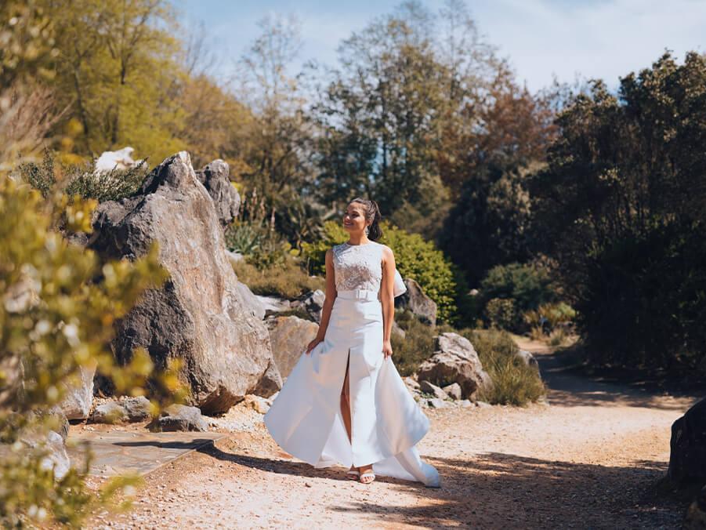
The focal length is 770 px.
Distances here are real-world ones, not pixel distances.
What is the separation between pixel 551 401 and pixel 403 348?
2.60 m

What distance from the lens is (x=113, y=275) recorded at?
200 cm

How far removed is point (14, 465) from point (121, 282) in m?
0.57

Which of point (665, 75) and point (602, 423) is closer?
point (602, 423)

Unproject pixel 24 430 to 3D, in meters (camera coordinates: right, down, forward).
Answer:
(-0.98, 0.49, 2.27)

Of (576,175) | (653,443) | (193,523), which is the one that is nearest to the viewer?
(193,523)

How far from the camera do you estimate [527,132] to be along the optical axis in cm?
3103

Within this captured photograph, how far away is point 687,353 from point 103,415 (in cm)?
987

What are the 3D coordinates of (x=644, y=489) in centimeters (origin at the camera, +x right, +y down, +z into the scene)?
(238, 183, 625)

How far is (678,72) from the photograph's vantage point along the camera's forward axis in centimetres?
1318

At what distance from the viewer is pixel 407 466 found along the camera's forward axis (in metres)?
6.10

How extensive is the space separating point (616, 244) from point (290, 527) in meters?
10.6

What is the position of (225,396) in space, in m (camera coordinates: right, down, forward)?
(-1.24, 1.28, 7.44)

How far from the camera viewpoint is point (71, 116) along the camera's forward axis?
23.7 m

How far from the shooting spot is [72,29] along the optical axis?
22.7 m

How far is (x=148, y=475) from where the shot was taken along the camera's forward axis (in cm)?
518

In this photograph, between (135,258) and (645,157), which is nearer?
(135,258)

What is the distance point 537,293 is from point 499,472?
14070 millimetres

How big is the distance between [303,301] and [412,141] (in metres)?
20.5

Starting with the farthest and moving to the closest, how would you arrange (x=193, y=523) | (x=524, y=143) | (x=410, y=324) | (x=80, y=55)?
1. (x=524, y=143)
2. (x=80, y=55)
3. (x=410, y=324)
4. (x=193, y=523)

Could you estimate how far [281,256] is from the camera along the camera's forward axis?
14394mm

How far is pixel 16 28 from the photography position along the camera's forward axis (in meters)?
2.32

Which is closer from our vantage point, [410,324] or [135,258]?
[135,258]
